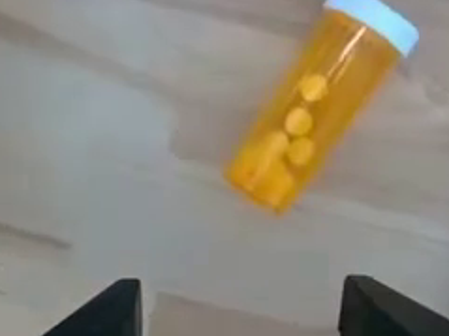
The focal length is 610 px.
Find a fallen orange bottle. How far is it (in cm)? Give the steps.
Pixel: (316, 98)
Endpoints: (261, 205), (382, 2)
Apparent size = √((382 − 261)² + (205 − 2)²) = 236 px
Real size ≈ 6.2 cm
Distance from the camera = focal length × real size / apparent size = 610 × 6.2 / 236 = 16.0 cm
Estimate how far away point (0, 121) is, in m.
0.188
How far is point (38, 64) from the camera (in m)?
0.184
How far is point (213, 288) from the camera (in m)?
0.192
